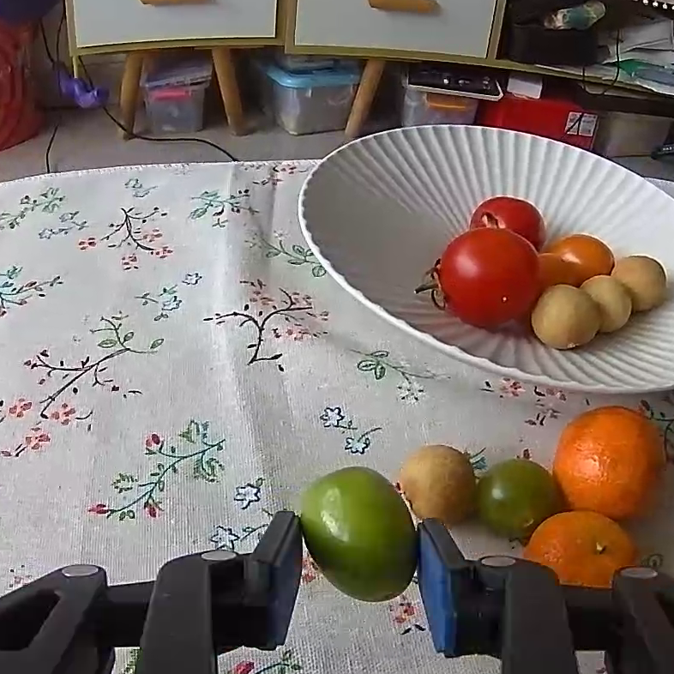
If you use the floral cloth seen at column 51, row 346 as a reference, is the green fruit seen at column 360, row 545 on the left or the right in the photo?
right
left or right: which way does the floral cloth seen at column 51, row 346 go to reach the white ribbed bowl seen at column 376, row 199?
right
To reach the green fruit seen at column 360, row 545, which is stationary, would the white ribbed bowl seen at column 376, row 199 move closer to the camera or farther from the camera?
closer
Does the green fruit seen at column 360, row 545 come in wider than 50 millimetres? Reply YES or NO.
NO
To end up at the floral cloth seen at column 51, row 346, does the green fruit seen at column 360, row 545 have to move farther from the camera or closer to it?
farther
